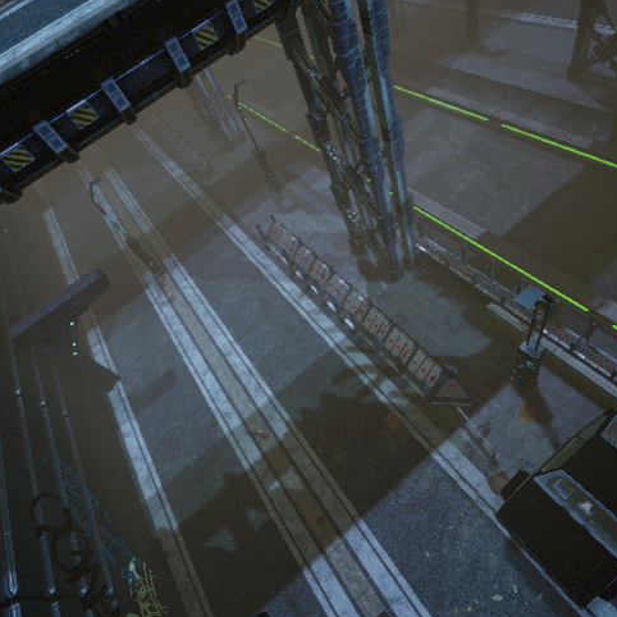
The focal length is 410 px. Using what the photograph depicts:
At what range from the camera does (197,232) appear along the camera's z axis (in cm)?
2204

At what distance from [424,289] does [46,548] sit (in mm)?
13707

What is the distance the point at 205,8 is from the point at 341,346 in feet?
36.8

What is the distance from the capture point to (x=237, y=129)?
969 inches

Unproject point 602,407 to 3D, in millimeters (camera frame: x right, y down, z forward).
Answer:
(8472, 2834, 11989)

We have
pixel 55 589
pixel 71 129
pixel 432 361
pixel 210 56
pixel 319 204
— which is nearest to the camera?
pixel 71 129

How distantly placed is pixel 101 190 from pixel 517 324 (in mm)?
26978

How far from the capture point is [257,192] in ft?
73.3

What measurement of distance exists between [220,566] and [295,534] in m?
2.51

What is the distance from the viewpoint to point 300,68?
1154cm

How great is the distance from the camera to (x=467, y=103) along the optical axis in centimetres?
2162

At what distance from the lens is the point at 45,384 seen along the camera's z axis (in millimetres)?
13942

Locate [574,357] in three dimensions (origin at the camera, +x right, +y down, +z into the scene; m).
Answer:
(7.80, 1.42, 12.14)

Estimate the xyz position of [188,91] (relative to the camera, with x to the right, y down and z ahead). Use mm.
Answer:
(-7213, -13104, 24146)

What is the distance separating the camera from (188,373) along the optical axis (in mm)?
17138

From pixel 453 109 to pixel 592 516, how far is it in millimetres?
20605

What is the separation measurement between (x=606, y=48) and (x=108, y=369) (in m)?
25.8

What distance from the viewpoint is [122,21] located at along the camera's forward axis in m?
6.51

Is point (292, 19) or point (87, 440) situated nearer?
point (292, 19)

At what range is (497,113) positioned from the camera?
2050 centimetres

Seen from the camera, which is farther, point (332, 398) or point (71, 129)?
point (332, 398)

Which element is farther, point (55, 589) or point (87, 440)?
point (87, 440)

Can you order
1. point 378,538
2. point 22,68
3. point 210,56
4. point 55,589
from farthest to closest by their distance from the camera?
point 378,538 → point 55,589 → point 210,56 → point 22,68
